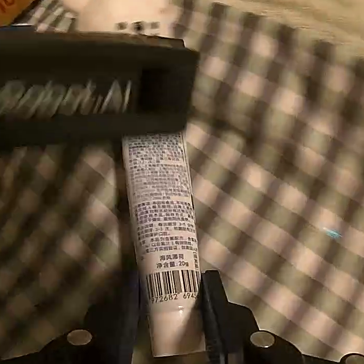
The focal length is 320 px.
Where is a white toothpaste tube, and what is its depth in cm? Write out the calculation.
Location: (166, 232)
Edge pixels: (135, 248), (197, 241)
Size in pixels = √((197 − 135)² + (248 − 241)²) = 62 px
Actual size ≈ 2.3 cm
Depth = focal length × actual size ÷ size in pixels = 320 × 2.3 ÷ 62 = 11.9 cm
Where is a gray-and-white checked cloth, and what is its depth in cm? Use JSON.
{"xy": [351, 211], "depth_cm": 12.9}
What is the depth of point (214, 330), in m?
0.09
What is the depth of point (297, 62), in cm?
12.9
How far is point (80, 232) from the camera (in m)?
0.14
